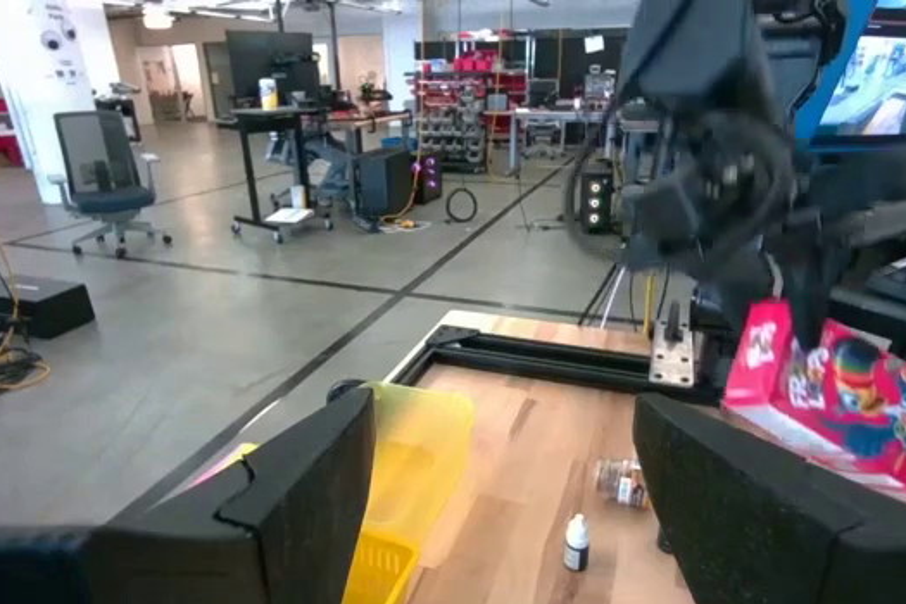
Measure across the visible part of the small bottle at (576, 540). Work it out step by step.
Actual size ≈ 4.3 cm
Edges: (576, 516), (576, 570)
Apparent size = 570 - 516 = 54 px
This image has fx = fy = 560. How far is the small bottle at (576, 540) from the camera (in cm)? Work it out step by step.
Depth = focal length * actual size / apparent size = 560 * 4.3 / 54 = 44.6 cm
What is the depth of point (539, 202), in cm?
514.8
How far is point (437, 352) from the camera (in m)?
0.758
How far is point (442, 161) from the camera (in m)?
5.703
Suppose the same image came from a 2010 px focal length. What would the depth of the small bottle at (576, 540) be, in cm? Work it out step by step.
Depth = focal length * actual size / apparent size = 2010 * 4.3 / 54 = 160.1 cm
